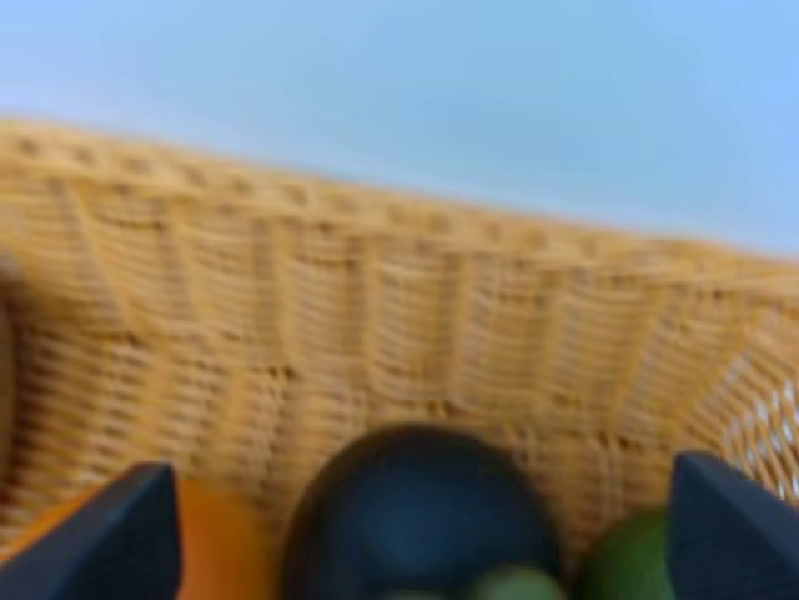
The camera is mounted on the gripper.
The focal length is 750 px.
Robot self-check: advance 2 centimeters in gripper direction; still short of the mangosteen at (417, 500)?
Yes
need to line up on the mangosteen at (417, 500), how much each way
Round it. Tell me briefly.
That's 0 centimeters left and 3 centimeters down.
